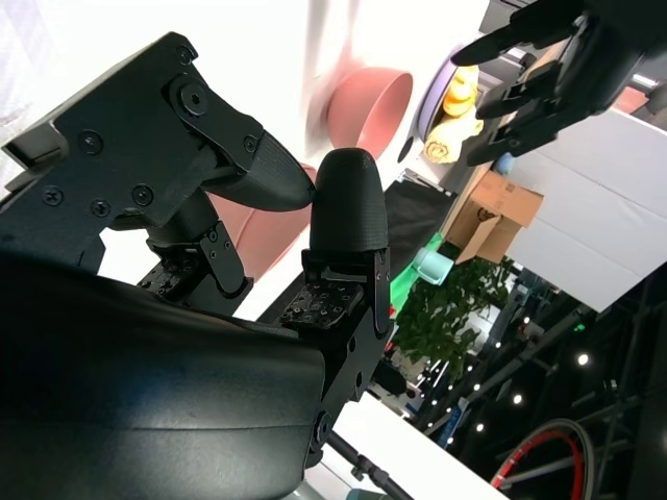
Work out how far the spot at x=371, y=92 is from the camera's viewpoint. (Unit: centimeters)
Around 38.3 cm.

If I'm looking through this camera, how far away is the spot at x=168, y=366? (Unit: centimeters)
Around 6.2 cm.

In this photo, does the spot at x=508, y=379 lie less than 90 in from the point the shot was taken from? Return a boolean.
False

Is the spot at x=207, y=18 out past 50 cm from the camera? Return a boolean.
False

